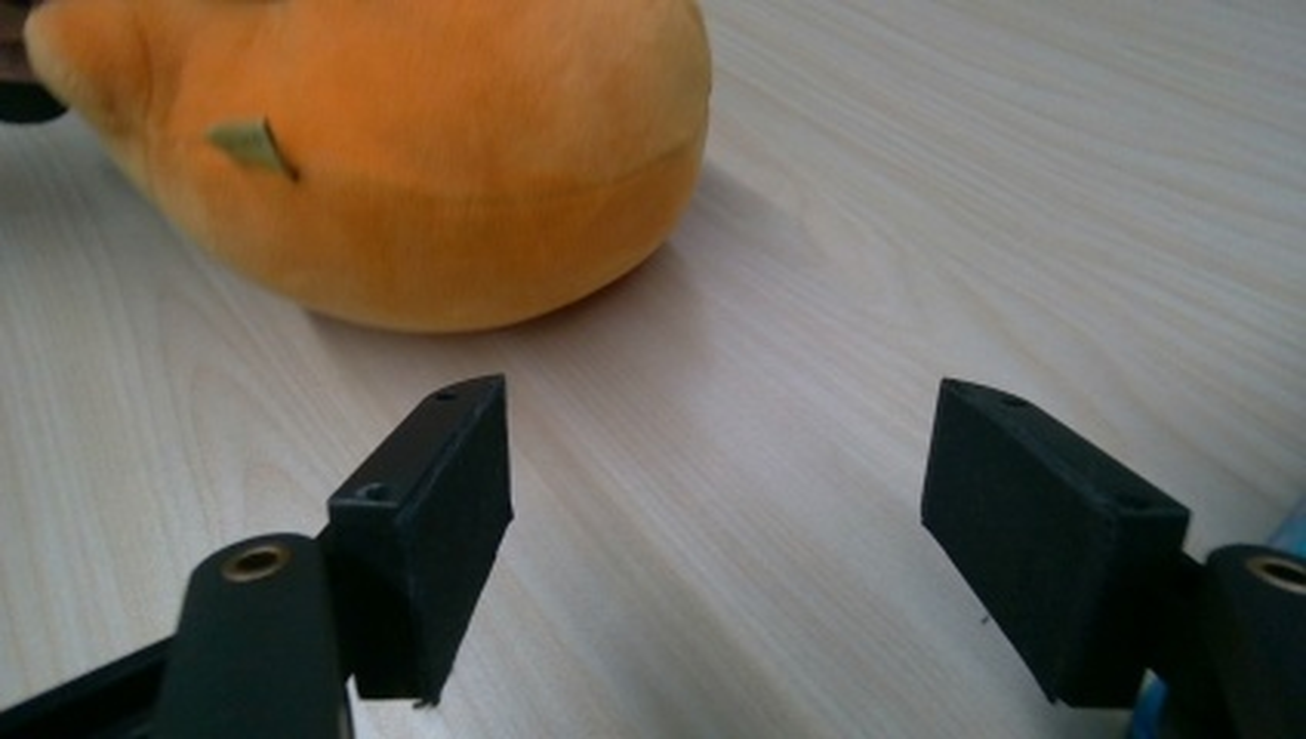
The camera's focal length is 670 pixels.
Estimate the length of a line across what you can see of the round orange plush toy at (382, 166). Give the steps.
Actual span ≈ 13.3 cm
Opposite edges: (124, 166), (697, 166)
Apparent span = 697 - 124 = 573 px
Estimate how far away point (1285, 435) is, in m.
0.162
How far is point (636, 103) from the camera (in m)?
0.148
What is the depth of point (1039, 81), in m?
0.260
